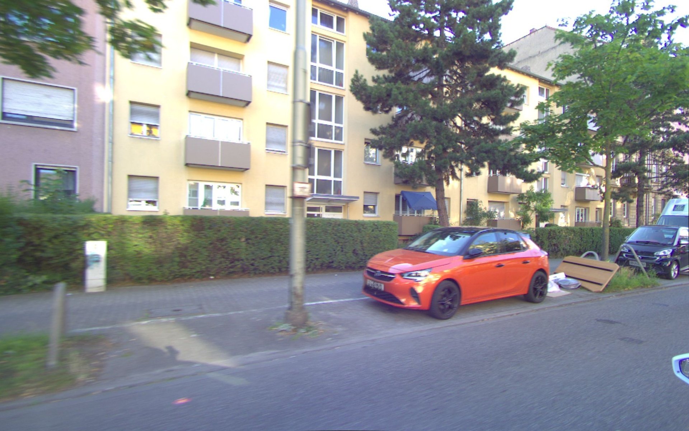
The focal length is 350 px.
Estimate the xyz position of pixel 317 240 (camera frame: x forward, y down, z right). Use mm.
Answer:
(9372, 562, -779)

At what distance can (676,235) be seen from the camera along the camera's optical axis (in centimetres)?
1084

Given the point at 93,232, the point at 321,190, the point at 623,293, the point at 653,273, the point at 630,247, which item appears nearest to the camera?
the point at 93,232

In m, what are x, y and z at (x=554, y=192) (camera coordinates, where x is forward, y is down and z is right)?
(28.11, -1.98, 16.50)

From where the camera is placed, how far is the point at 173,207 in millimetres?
14398

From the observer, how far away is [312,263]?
963 centimetres

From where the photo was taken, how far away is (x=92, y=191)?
13138 millimetres

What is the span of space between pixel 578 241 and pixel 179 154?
18074 mm

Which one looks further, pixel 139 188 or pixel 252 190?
pixel 252 190

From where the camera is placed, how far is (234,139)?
15.8 m

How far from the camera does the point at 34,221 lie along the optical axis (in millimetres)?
6666

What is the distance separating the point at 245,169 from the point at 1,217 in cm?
990

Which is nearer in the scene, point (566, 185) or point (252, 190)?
point (252, 190)

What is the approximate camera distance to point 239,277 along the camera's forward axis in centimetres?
850

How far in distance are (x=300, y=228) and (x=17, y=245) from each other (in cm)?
565

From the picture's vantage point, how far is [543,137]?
38.9 ft

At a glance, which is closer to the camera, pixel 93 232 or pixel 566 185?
pixel 93 232

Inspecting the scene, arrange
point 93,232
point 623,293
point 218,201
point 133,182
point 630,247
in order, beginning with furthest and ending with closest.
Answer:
1. point 218,201
2. point 133,182
3. point 630,247
4. point 623,293
5. point 93,232

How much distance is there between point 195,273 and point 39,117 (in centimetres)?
1000

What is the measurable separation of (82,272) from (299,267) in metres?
5.73

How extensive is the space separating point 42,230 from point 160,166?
7.93 metres

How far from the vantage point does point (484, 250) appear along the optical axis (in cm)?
682

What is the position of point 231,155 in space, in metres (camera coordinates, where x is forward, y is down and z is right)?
(14.71, -2.49, -4.83)
